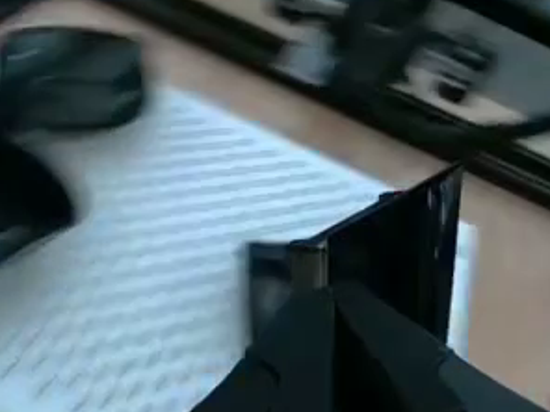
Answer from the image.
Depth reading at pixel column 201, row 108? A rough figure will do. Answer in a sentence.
Its depth is about 388mm.
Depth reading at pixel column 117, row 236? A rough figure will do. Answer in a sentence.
Its depth is about 304mm.
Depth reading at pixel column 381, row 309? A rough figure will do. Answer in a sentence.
Its depth is about 91mm.
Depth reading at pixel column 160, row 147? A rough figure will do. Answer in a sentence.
Its depth is about 356mm.
